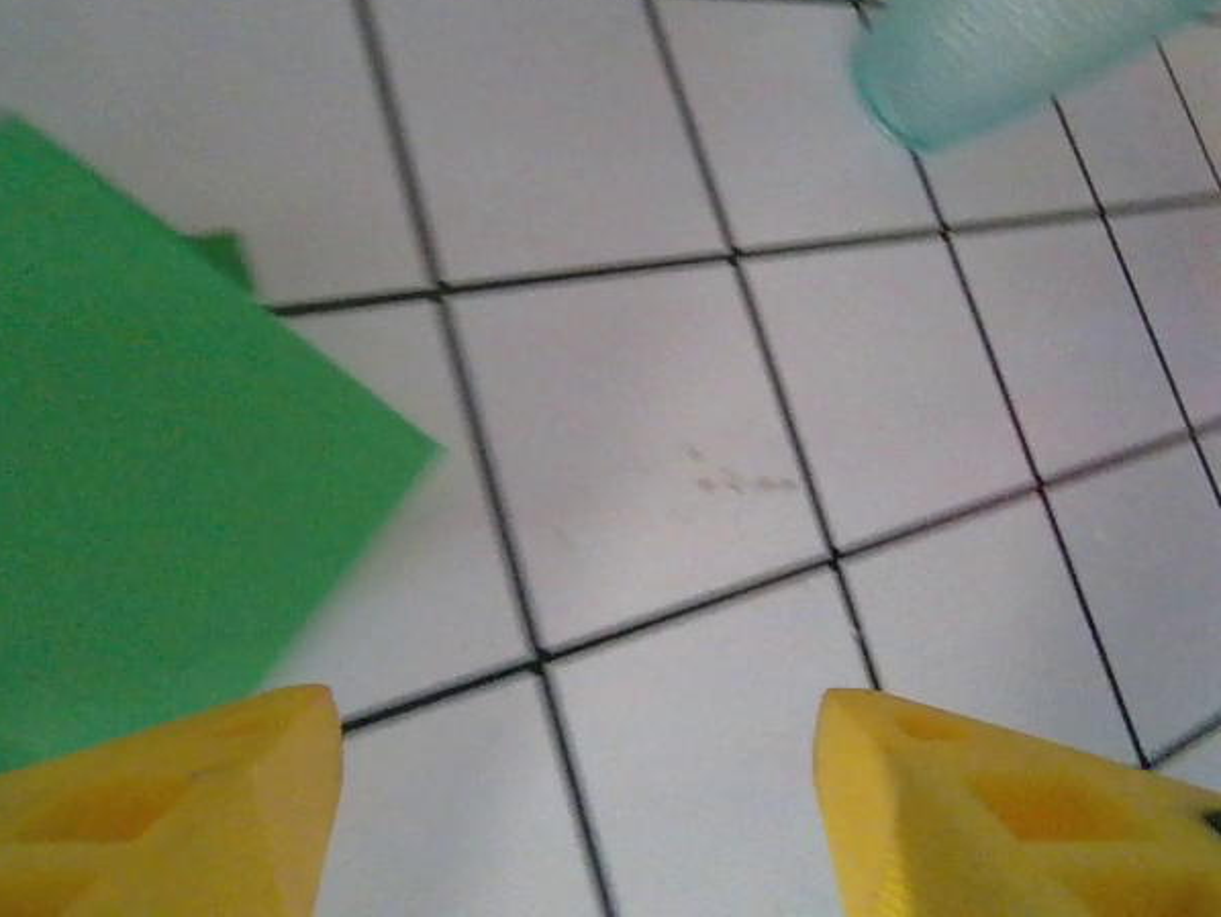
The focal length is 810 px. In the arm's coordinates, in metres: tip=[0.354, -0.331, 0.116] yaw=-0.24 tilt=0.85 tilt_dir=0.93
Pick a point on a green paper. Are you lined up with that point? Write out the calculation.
Green paper: at (152, 476)
Going straight down, the gripper lands at: (386, 703)
Gap right in the picture ≈ -0.053 m
Gap up in the picture ≈ 0.041 m
Picture right, in the arm's axes = (cos(yaw), sin(yaw)) = (cos(-0.24), sin(-0.24)) = (0.971, -0.238)
Picture up, in the arm's axes = (-sin(yaw), cos(yaw)) = (0.238, 0.971)
Move = gap right × picture right + gap up × picture up = -0.053 × (0.971, -0.238) + 0.041 × (0.238, 0.971) = (-0.042, 0.052) m
Goal = tip + move = (0.354, -0.331) + (-0.042, 0.052) = (0.312, -0.279) m
Distance to move = √((-0.042)² + 0.052²) = 0.067 m
Lined up (within 0.02 m)? 0.067 ≥ 0.02, so no
